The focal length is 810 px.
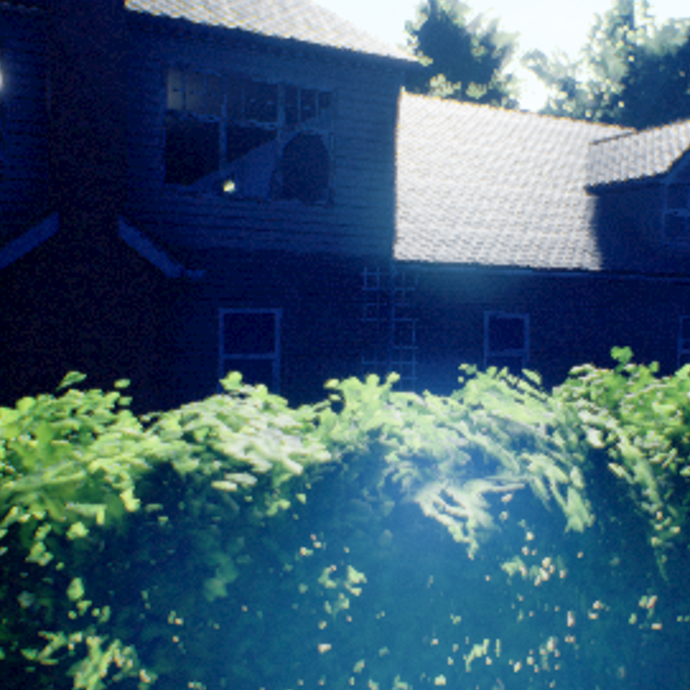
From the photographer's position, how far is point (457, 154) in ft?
59.6

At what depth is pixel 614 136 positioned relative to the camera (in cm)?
1983

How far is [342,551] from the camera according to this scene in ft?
13.2

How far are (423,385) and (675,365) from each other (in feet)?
20.5

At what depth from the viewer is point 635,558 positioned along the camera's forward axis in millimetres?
4545

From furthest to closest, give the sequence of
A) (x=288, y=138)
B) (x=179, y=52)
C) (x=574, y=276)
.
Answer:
1. (x=288, y=138)
2. (x=574, y=276)
3. (x=179, y=52)

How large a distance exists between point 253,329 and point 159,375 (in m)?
1.93

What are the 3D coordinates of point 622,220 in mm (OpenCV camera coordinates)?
(6418, -2875, 17917)

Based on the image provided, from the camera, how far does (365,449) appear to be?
157 inches

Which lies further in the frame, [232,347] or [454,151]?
[454,151]

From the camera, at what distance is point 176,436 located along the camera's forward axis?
3682mm

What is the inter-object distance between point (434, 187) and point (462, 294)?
2.81m

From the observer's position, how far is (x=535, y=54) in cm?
6590

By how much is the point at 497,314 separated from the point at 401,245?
2385 millimetres

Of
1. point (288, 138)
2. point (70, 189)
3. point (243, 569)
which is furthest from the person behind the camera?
point (288, 138)

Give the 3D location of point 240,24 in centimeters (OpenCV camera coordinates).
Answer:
(-158, -515, 1328)

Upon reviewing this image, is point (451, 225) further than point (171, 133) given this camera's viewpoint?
No

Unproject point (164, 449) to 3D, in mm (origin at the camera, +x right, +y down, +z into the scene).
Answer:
(-723, 429, 3532)

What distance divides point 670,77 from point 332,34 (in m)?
53.3

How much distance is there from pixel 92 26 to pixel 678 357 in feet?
42.5

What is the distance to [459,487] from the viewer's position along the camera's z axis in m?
4.00

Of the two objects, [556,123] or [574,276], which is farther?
[556,123]

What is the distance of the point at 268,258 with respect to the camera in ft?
45.2
